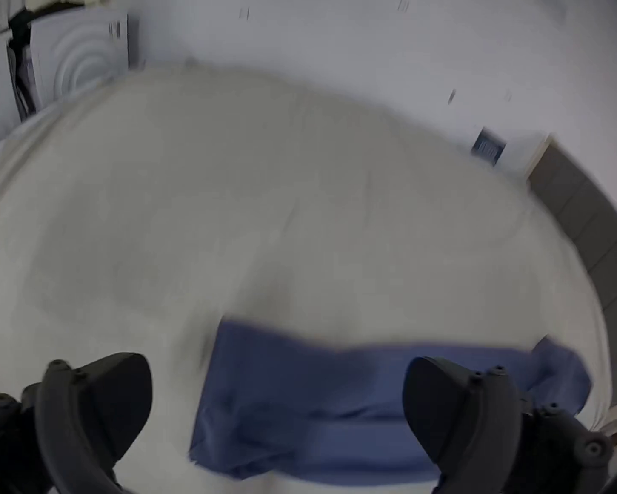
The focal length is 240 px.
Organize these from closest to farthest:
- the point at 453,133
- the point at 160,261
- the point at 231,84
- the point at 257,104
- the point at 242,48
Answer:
1. the point at 160,261
2. the point at 257,104
3. the point at 231,84
4. the point at 242,48
5. the point at 453,133

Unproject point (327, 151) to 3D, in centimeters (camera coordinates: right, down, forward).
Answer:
(4.0, -19.2, 46.5)

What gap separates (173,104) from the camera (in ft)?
1.508

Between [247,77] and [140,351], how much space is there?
37.28 inches

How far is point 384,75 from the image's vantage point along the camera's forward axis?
83.9 cm

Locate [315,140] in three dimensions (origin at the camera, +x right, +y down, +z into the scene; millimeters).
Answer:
(18, -226, 484)

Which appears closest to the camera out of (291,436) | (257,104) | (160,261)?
(291,436)

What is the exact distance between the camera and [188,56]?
849mm

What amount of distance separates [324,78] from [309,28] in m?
0.235

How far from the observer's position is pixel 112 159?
0.295 m

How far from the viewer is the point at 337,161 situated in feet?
1.469

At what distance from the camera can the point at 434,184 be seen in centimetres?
52.5

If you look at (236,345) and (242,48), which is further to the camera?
(242,48)

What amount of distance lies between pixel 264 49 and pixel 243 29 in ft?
0.470

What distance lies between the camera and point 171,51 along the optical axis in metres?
0.826

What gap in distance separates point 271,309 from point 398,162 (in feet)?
1.571

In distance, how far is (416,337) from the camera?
0.845ft

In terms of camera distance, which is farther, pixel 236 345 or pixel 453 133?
pixel 453 133

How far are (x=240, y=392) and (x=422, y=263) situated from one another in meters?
0.292

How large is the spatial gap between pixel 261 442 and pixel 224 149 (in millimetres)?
414

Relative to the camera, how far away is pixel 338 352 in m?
0.224

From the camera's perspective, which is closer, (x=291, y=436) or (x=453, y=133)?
(x=291, y=436)

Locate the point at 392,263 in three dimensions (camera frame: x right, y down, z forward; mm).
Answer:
(115, 23, 318)
